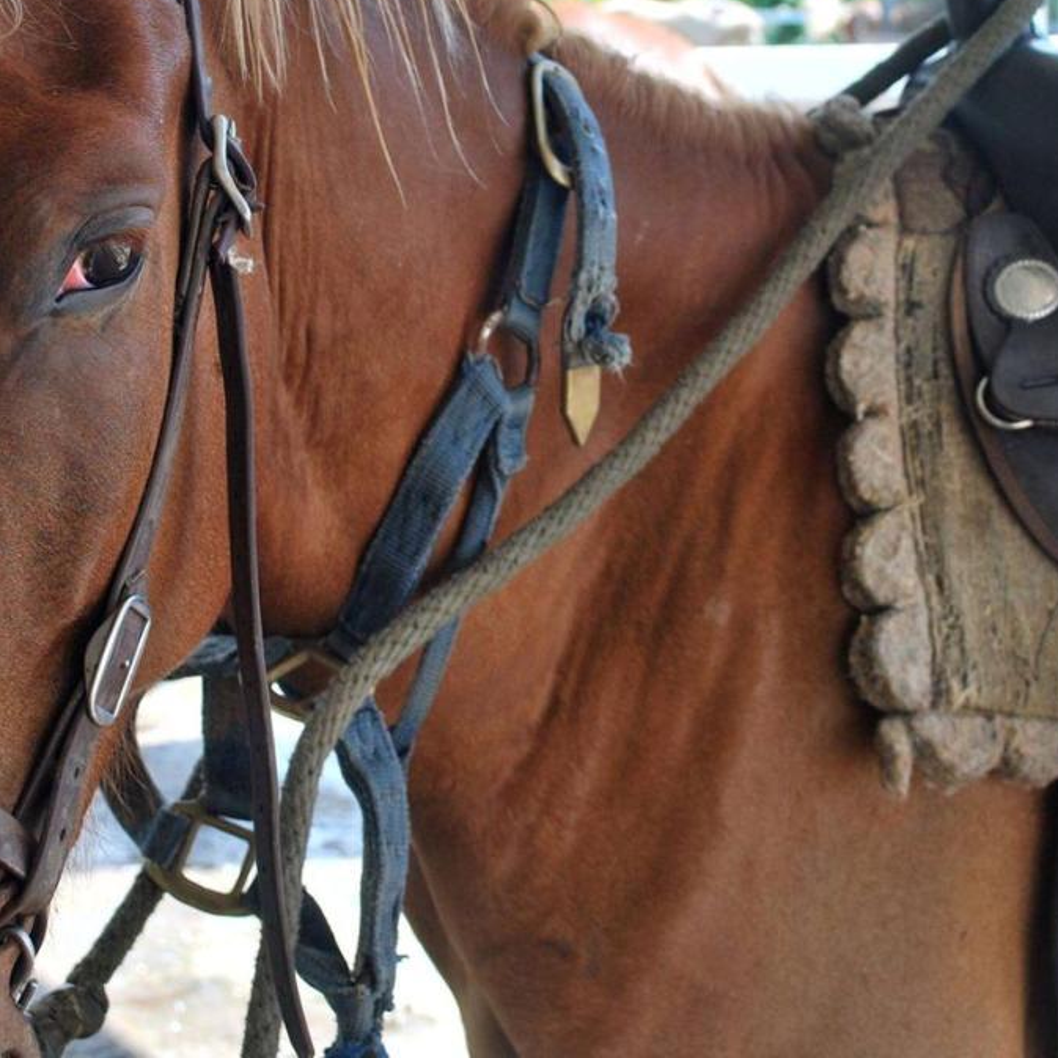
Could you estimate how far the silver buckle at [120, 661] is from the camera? 81 centimetres
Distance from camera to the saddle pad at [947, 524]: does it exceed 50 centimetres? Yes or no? yes
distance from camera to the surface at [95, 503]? 80 centimetres
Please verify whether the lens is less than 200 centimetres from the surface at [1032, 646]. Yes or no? yes
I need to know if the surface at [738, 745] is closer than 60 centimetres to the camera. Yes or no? no
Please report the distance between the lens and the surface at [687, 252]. 103 centimetres
